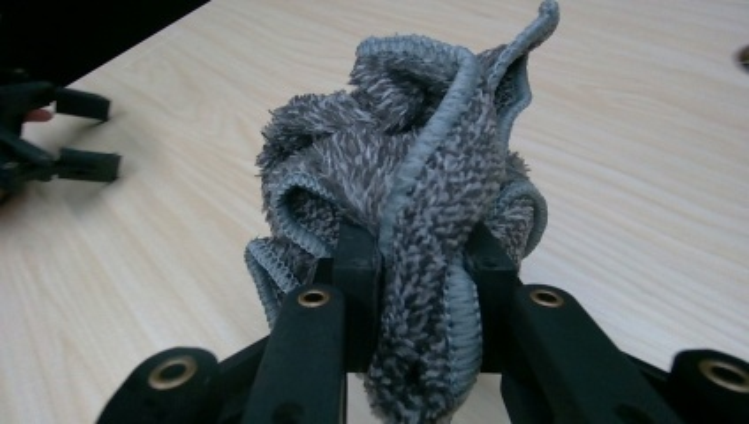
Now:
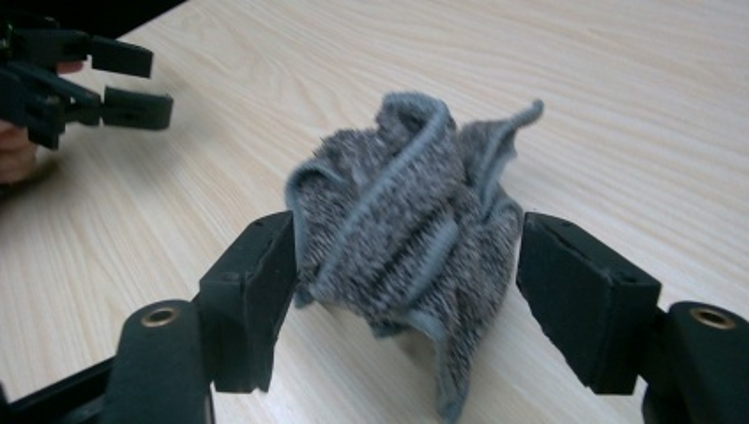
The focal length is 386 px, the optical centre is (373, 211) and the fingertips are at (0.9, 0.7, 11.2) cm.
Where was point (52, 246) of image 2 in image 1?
[7, 288]
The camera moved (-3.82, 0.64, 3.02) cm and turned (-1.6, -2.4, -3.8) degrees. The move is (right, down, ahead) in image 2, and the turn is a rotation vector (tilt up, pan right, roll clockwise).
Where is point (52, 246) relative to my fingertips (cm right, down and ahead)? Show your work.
Match in image 1: (7, 288)
Lens distortion: small
Corrected for the turn = (7, 288) rotated by (1.6, 2.4, 3.8) degrees = (34, 251)
Parallax in x = 34 - 52 = -18 px
Pixels from centre = 34 - 373 = -339 px
Depth = (focal length * move right - pixels from centre * move ahead) / parallax = (386 * (-3.82) - (-339) * 3.02) / (-18) = (-1474.52 - (-1023.78)) / (-18) = -450.74 / (-18) = 25.0 cm
Right of the camera ~ -21.1 cm
Down from the camera ~ 2.3 cm
From the fingertips = (right, down, depth) - fingertips = (-21.1, 2.3, 25.0) - (0.9, 0.7, 11.2) = (-22.0, 1.6, 13.8) cm
Between the fingers? no
